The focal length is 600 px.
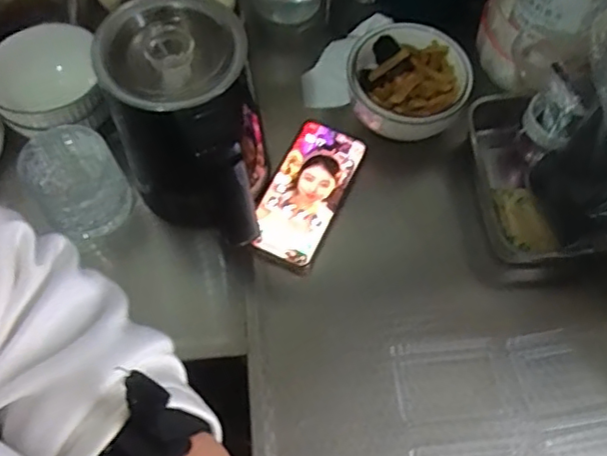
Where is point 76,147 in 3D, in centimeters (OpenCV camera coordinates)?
(-22.0, -7.8, 58.6)

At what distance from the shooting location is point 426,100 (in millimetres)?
602

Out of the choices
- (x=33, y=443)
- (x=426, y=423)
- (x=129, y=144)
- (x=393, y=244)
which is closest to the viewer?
(x=33, y=443)

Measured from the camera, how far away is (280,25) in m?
0.72

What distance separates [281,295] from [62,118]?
0.64 meters

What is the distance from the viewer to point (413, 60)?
62.8 centimetres

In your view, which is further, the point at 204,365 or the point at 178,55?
the point at 204,365

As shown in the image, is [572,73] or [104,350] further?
[572,73]

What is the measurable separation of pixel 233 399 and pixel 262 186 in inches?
8.29

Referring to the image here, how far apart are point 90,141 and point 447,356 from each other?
0.40m

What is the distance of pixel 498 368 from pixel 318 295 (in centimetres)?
62.0

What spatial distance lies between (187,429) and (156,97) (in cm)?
26.2

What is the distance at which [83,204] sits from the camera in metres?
0.54

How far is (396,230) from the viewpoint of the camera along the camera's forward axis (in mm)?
1108

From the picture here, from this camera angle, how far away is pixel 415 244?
44.09 inches

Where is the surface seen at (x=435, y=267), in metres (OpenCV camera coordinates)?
(0.256, 0.076, 1.144)

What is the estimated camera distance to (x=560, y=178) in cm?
55.7

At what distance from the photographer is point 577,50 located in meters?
0.57

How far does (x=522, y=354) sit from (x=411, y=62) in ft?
1.03

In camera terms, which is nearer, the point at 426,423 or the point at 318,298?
the point at 426,423

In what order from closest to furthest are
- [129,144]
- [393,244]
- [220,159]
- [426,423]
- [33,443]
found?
[33,443], [220,159], [426,423], [129,144], [393,244]

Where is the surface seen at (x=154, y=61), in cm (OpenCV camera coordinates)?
(-11.9, -13.3, 48.0)

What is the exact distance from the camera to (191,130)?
0.52 meters
